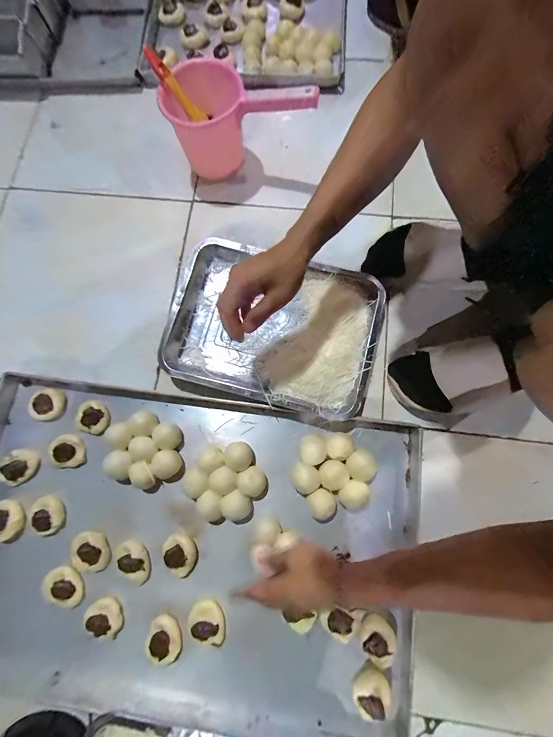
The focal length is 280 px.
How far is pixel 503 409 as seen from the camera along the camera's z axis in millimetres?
445

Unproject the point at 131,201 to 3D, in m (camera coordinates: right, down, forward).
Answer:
(-0.303, -0.347, 0.581)

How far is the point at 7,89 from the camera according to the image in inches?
23.81

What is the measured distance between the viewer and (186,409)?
1.596 feet

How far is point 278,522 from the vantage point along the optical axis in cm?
45.3

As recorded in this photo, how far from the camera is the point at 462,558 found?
0.276 m

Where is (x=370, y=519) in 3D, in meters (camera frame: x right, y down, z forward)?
(0.151, 0.243, 0.448)

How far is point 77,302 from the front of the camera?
69.0 centimetres

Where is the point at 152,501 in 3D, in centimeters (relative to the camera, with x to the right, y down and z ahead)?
(-22.0, 23.7, 49.6)

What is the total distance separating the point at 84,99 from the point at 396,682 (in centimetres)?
121.8

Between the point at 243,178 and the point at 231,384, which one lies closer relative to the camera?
the point at 231,384

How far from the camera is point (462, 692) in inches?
16.09

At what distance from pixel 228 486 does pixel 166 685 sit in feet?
0.948

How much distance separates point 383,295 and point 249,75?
0.572 m

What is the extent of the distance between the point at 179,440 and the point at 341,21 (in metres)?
0.939

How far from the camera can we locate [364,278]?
0.480 meters

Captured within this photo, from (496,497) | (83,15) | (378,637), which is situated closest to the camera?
(378,637)

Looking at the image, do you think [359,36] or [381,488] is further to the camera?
[359,36]

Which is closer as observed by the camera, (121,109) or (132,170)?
(121,109)

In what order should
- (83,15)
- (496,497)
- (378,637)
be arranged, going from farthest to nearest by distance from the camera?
(83,15), (496,497), (378,637)

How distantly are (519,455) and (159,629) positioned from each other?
0.661m

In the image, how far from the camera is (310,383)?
0.448m

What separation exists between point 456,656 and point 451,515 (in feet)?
0.662
